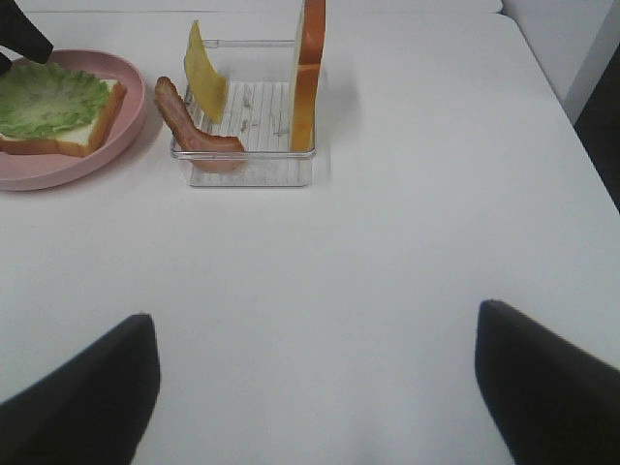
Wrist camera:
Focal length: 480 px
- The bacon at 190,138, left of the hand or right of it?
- The answer is left.
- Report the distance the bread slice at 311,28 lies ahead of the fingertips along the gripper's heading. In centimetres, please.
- I'd say 33.5 centimetres.
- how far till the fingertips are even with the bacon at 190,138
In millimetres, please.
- Around 348 millimetres to go.
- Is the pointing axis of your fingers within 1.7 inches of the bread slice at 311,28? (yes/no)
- No
